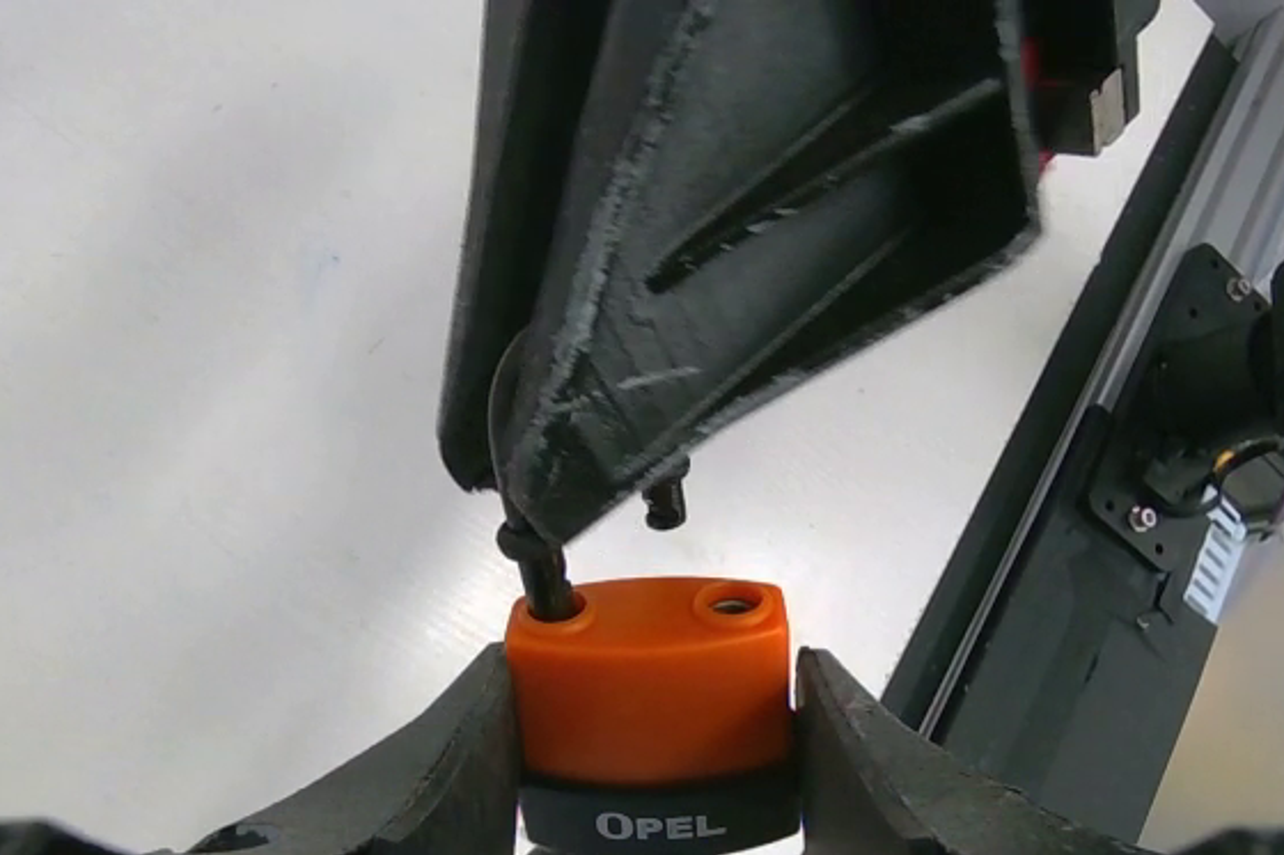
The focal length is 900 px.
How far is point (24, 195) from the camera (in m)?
0.312
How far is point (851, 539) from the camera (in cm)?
42.3
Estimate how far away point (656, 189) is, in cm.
10.3
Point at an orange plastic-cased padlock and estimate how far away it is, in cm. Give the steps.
Position in the image: (650, 697)
Edge pixels: (645, 578), (659, 853)
Apparent size = √((659 - 645)² + (853 - 578)²) = 275 px
True size ≈ 4.2 cm
Distance from the camera = focal length × true size / apparent size = 900 × 4.2 / 275 = 13.7 cm
